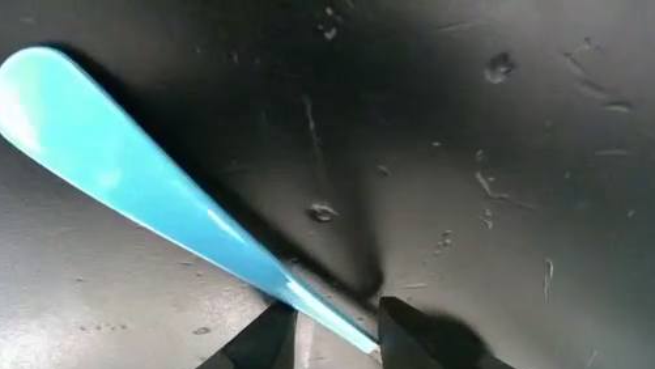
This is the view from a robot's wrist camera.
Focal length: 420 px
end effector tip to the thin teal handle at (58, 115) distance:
3.0 inches
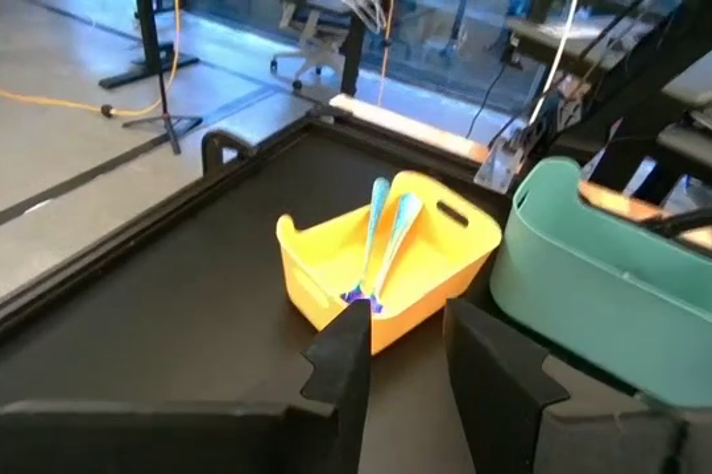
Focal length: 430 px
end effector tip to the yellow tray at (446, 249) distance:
15.0 inches
